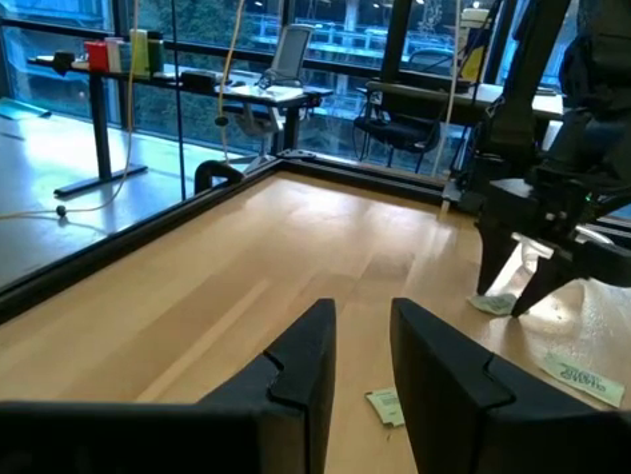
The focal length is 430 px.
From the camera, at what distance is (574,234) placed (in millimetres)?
398

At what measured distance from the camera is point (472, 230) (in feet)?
2.12

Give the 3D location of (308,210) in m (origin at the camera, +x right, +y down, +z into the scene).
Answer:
(-0.010, -0.039, 0.637)

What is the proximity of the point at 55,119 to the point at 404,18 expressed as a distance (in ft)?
12.57

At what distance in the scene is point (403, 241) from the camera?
1.900ft

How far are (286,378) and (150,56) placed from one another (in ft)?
7.75

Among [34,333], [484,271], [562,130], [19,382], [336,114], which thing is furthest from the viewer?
[336,114]

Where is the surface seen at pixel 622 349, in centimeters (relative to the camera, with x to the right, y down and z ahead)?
(29.8, 10.9, 41.7)

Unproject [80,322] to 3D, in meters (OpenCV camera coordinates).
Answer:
(-0.194, 0.070, 0.351)

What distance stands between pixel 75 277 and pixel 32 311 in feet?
0.17

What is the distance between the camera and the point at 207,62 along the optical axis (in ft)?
9.97

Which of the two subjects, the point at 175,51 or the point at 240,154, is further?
the point at 240,154

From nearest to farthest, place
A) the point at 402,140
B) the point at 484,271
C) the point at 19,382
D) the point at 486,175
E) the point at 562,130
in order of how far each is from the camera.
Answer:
the point at 19,382 < the point at 562,130 < the point at 484,271 < the point at 486,175 < the point at 402,140

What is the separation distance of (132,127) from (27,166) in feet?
2.51

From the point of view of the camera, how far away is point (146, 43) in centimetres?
206.7

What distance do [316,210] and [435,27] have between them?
237.2cm

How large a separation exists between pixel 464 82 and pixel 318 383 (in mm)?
1234

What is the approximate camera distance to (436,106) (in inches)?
40.82

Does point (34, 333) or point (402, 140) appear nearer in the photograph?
point (34, 333)

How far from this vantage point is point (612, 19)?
1.287 ft

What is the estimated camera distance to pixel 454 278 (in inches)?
19.79

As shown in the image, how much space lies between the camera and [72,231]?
85.38 inches

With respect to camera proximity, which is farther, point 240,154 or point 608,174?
point 240,154
